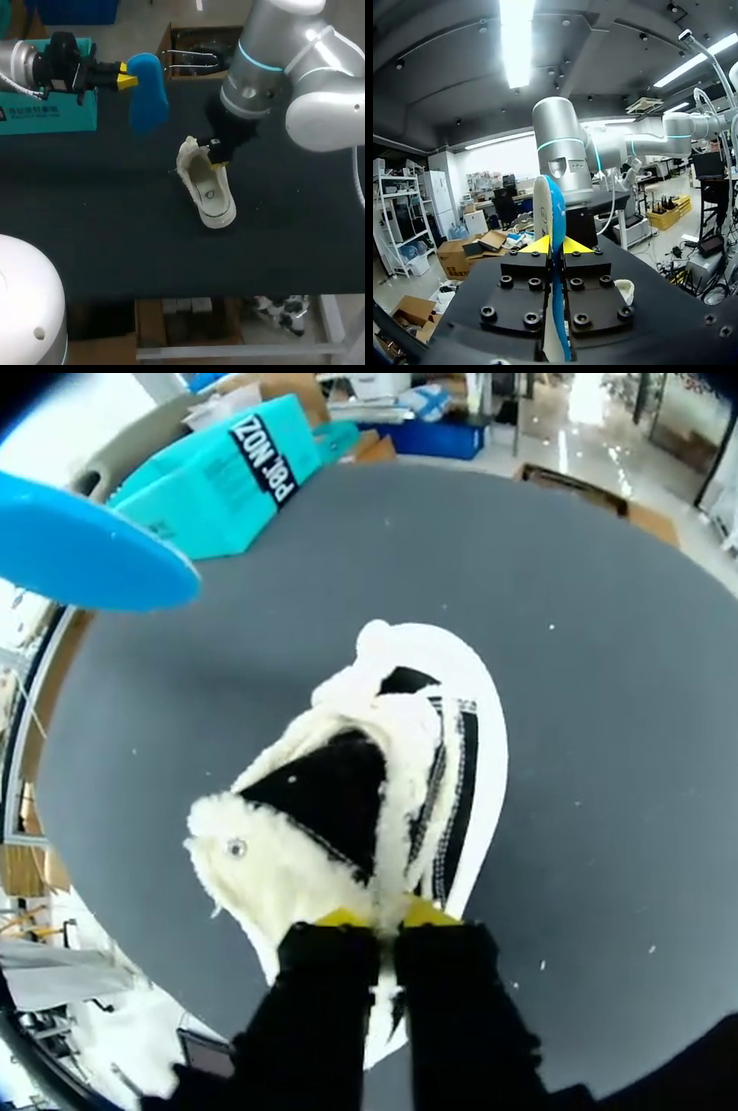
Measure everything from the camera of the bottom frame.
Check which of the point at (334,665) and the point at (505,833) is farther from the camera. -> point at (334,665)
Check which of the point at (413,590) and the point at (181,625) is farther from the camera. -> point at (181,625)
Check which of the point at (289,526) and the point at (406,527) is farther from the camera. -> point at (289,526)
